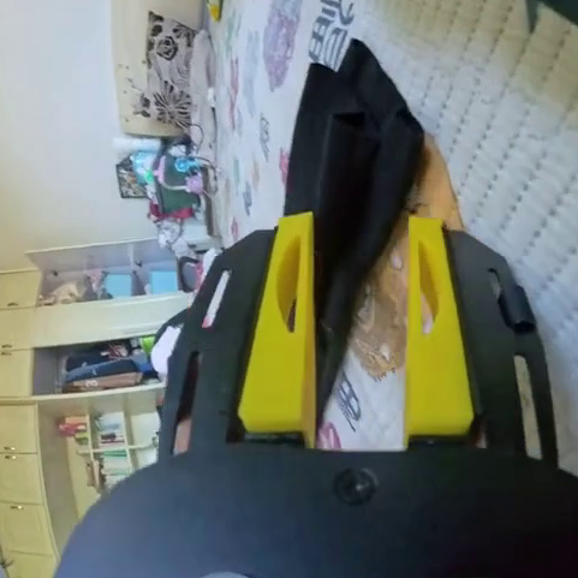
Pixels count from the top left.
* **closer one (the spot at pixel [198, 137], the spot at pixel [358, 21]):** the spot at pixel [358, 21]
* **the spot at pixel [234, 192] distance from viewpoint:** 88.7cm
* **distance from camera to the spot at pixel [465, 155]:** 12.4cm
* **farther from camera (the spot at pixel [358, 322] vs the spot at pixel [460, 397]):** the spot at pixel [358, 322]
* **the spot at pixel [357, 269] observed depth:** 22.6cm
